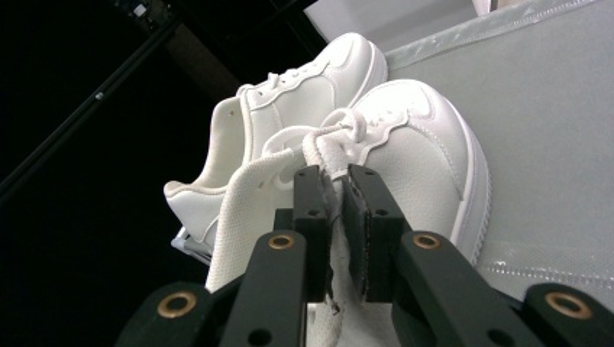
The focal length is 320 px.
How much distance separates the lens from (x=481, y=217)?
0.166m

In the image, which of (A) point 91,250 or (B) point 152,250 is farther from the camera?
(B) point 152,250

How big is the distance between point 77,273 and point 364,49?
1167 mm

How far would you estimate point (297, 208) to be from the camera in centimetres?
8.2

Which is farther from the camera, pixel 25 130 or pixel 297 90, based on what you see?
pixel 25 130

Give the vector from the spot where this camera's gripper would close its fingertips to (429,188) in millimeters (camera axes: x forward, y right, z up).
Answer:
(36, 49, -1)

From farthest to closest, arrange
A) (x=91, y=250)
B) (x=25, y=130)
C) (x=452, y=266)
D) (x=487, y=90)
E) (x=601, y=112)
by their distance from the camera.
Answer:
(x=91, y=250), (x=25, y=130), (x=487, y=90), (x=601, y=112), (x=452, y=266)

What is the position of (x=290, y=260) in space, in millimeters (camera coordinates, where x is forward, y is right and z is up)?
(65, -3, -18)

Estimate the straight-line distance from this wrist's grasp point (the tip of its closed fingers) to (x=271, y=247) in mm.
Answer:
48

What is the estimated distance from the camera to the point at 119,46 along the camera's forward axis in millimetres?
1097

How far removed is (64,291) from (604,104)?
4.329 ft

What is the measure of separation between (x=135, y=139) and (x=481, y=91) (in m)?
1.178

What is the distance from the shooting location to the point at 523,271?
0.151 metres

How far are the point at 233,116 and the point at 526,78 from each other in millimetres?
225

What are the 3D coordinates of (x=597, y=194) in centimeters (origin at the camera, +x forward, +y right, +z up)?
(15.1, 14.1, -1.0)

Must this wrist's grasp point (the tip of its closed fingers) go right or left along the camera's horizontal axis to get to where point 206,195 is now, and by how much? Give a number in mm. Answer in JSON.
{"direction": "left", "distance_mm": 78}

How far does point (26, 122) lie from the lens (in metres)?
0.927

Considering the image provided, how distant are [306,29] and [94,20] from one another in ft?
2.448

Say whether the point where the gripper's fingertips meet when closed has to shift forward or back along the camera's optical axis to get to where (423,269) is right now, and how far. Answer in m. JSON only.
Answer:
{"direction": "back", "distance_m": 0.052}

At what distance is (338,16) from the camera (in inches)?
56.74

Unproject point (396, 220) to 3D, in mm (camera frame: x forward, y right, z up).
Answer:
(76, 22, -12)

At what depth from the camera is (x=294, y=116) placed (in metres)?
0.264

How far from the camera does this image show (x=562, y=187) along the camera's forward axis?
163mm

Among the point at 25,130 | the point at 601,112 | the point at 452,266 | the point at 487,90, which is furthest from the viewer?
the point at 25,130

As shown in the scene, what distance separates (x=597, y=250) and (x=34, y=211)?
1244mm

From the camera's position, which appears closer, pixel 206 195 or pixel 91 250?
pixel 206 195

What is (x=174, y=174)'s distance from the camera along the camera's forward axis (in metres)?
1.248
